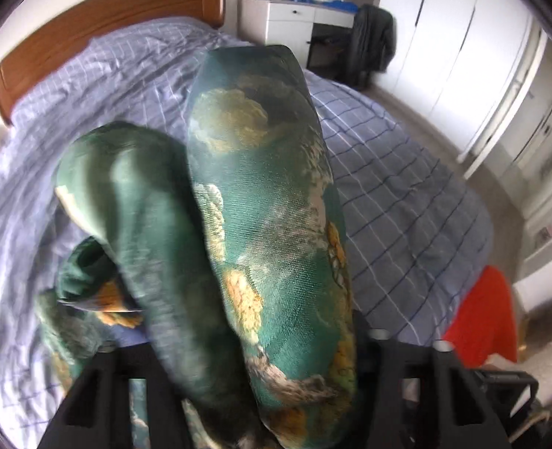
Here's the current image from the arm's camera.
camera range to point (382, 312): 24 cm
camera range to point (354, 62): 142 cm
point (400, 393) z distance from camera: 4 cm
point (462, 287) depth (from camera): 26 cm
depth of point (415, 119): 170 cm
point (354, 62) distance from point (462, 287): 185 cm
